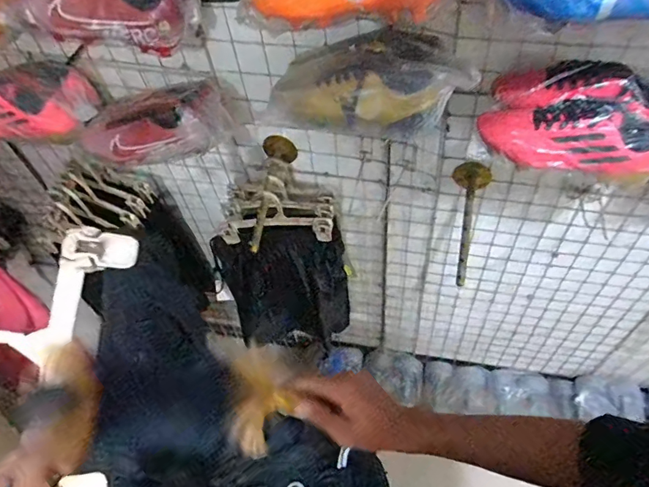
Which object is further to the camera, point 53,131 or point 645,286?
point 645,286

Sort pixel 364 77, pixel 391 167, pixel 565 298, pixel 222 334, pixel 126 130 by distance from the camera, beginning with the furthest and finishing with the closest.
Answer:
pixel 222 334 → pixel 565 298 → pixel 391 167 → pixel 126 130 → pixel 364 77

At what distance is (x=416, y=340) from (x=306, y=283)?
622mm

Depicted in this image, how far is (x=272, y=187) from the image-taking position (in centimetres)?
93.8

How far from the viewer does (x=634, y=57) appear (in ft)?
2.15

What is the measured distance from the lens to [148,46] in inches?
27.15

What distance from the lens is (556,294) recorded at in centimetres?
114.4

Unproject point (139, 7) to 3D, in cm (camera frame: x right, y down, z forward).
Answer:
(-25.5, -32.8, 65.4)

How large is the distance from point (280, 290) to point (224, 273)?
137 millimetres

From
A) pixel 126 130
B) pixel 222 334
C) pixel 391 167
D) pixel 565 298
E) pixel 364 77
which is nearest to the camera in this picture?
pixel 364 77

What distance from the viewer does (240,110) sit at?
91.4 cm

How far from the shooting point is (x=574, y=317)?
47.94 inches

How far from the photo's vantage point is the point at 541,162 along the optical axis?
1.997 feet

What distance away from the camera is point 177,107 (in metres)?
0.78

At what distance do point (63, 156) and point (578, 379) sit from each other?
165.8 centimetres

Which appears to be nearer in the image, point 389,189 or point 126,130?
point 126,130

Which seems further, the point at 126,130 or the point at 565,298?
the point at 565,298

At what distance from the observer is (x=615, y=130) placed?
54.1 cm

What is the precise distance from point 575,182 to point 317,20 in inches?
22.59

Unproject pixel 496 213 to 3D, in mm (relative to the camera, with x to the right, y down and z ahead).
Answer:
(386, -66, 979)

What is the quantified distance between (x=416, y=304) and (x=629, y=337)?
0.61 m

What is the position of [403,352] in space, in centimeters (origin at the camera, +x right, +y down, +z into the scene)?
(28.5, 38.9, 159.5)

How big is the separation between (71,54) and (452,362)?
54.75 inches
